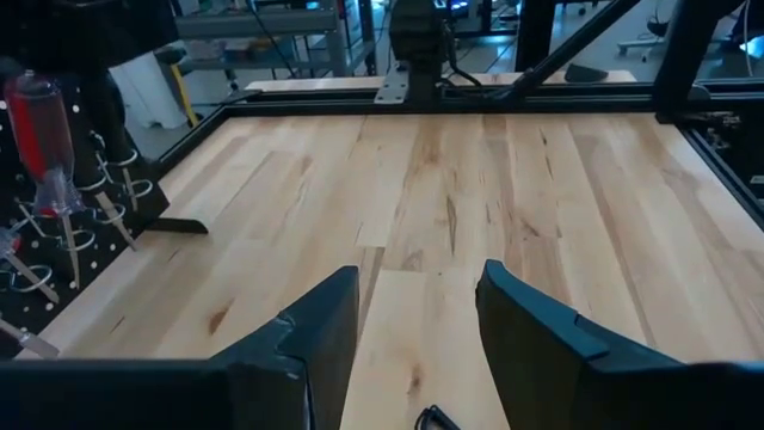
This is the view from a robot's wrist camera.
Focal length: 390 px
How far left/right must the TCP travel to sit in line with the silver shaft located at <32, 276>? Roughly is fine.
12 in left.
What distance is the peg board located at <28, 309> from the robot's fingertips? Roughly is fine.
15 in.
how far in front of the tool tip is the silver shaft located at <32, 276>, along the approach
Roughly is fine.
7 in.
